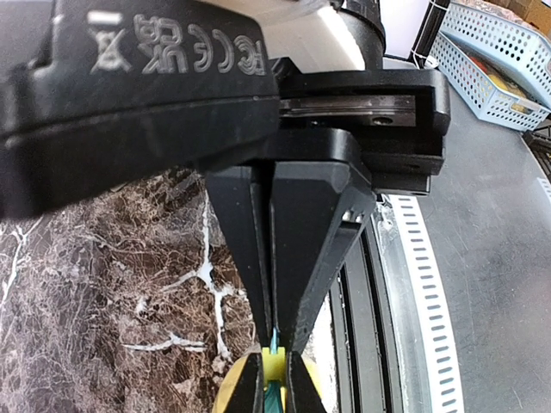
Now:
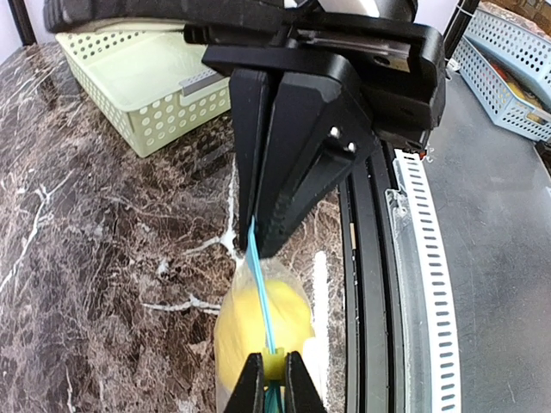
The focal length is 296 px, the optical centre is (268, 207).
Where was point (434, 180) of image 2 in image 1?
hidden
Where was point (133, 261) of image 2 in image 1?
[110, 302]
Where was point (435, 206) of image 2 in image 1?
[422, 215]
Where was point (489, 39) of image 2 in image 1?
[466, 32]
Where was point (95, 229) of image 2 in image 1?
[72, 270]
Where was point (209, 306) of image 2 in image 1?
[190, 344]
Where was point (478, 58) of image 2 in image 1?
[456, 53]
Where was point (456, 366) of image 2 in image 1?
[457, 381]
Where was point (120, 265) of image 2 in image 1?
[99, 306]
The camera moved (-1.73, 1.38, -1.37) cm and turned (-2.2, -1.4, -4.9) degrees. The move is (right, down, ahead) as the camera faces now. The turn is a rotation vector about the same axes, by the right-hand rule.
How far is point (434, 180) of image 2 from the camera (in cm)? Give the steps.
In image 1: hidden, so can't triangulate
Depth: about 34.7 cm
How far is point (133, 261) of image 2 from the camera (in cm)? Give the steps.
In image 1: (110, 302)
Lens distortion: too large to triangulate
Depth: about 25.1 cm
